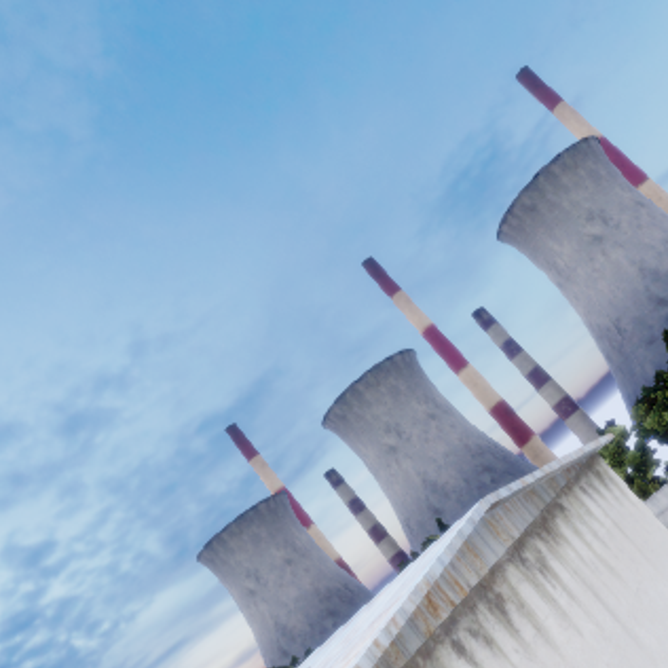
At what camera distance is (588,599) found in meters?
12.9

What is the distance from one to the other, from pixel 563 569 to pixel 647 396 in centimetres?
2991

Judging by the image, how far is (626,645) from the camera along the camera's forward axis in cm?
1253

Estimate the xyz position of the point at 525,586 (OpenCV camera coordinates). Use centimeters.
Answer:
(359, 468, 1203)

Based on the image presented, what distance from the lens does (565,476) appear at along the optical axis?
53.9ft

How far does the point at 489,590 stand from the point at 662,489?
26.4 meters

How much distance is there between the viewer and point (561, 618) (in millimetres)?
11956

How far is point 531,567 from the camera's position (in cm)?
1260

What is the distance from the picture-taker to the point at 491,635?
34.6 feet

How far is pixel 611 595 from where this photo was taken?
1359 cm

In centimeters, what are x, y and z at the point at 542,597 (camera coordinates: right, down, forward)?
(394, 493, 1209)

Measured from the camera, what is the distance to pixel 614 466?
36193 millimetres

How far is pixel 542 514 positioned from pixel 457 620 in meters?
4.80

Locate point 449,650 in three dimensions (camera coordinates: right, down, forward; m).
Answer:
(1.76, 4.69, 9.81)

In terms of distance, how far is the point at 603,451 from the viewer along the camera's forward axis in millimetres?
35884
